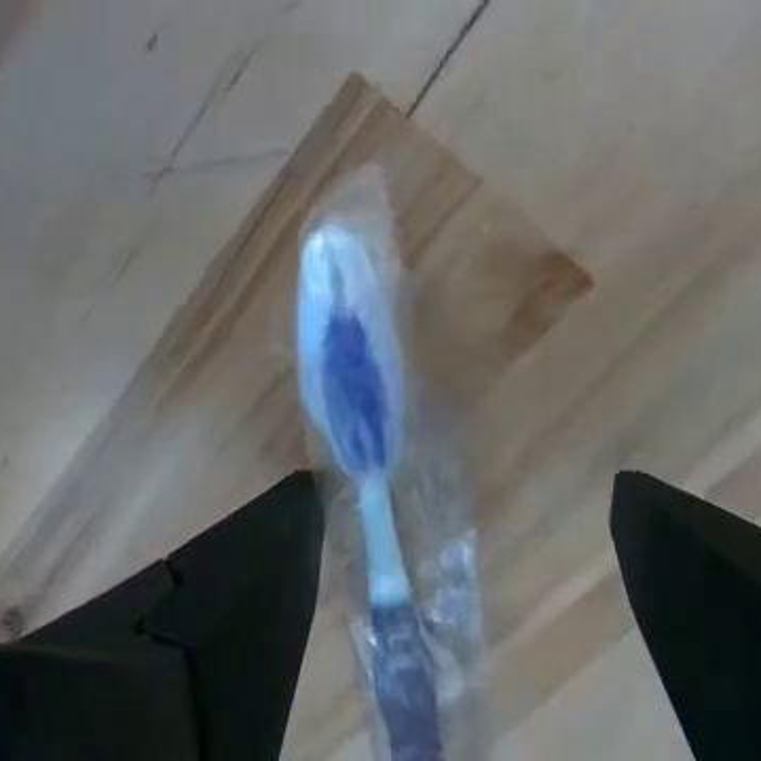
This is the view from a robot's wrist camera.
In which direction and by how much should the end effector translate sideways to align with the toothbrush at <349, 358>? Looks like 1.8 cm to the left.
